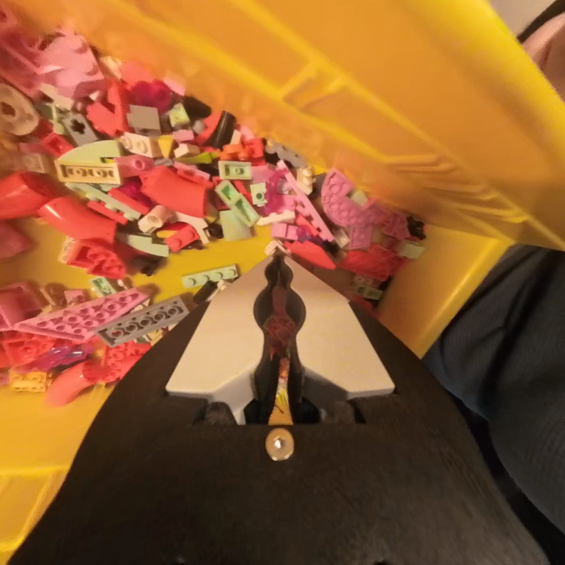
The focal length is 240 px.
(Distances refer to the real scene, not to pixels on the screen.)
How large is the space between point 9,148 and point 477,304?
1.182ft

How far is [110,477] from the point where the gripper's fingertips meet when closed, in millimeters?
123

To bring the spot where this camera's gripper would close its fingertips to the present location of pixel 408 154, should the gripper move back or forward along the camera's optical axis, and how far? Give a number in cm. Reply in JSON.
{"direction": "back", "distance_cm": 7.0}

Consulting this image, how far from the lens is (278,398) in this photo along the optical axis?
0.639 ft

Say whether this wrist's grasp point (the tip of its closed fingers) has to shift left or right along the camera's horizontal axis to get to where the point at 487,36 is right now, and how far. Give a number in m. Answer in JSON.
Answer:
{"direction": "right", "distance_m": 0.032}

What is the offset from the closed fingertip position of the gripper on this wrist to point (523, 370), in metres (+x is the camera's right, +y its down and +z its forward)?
(0.205, 0.090, 0.050)

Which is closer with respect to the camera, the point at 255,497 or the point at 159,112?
the point at 255,497

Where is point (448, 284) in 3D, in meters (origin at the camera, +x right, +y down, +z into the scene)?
(0.105, 0.001, 0.150)

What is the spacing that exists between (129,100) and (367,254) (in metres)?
0.151

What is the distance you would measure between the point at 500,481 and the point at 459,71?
3.994 ft

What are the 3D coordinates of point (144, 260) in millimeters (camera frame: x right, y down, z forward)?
(-72, -11, 124)

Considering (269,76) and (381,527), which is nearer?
(381,527)

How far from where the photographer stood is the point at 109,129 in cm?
9.8

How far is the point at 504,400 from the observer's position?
21.5 cm

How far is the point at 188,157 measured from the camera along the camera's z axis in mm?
109

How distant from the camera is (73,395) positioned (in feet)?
0.468

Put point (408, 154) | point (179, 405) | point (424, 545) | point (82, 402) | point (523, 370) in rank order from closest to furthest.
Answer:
point (424, 545)
point (179, 405)
point (408, 154)
point (82, 402)
point (523, 370)

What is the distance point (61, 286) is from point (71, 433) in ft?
0.271

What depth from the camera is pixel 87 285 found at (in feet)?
0.425

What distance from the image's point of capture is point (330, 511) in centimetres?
4.1

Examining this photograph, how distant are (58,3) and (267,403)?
8.40 inches

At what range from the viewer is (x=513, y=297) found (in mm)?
232

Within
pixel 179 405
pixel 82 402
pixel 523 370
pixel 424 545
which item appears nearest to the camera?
pixel 424 545

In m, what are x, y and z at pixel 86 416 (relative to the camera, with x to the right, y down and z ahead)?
(-0.117, 0.080, 0.142)

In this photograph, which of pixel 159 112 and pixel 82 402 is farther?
pixel 82 402

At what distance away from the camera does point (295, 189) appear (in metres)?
0.127

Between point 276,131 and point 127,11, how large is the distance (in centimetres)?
5.7
